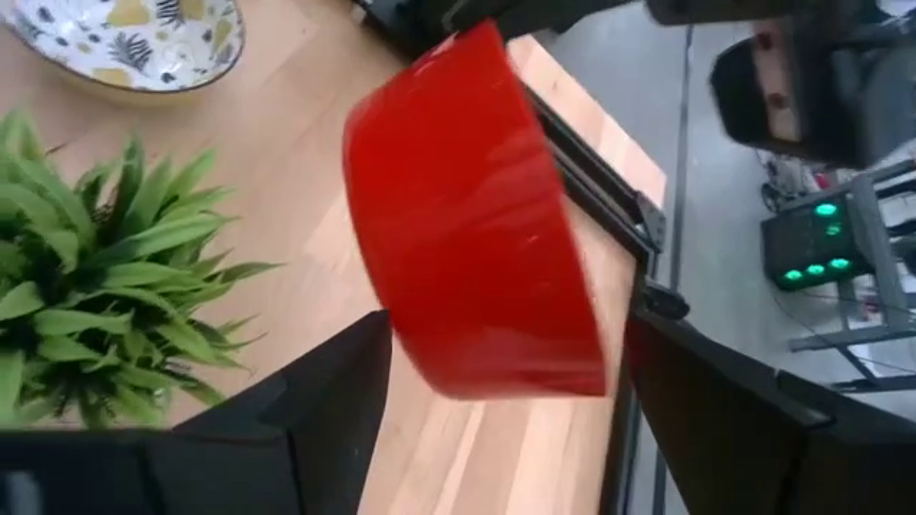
Q: To get the plant more centred, should the arm rotate the camera a bit right?
A: No.
Q: To find the plant in a copy of this photo flipped top-to-bottom, should you look on the right or left?
A: Left.
